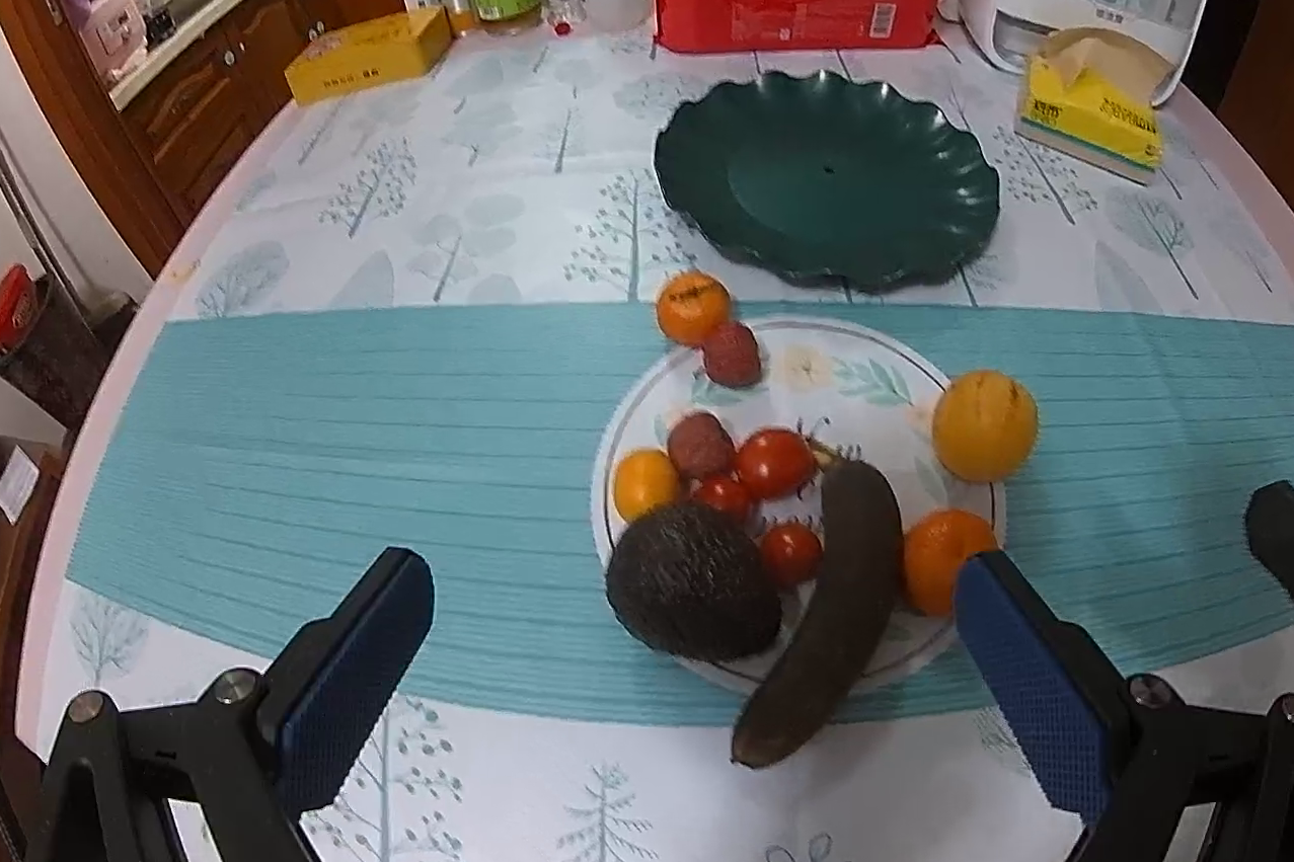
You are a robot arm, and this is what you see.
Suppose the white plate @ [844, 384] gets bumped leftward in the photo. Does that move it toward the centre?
Yes.
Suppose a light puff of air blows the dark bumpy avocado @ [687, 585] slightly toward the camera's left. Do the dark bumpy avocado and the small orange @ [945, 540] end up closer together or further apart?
Further apart.
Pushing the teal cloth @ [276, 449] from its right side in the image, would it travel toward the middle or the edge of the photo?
The edge.
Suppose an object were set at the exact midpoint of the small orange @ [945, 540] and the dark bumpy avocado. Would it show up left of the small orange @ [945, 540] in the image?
Yes.
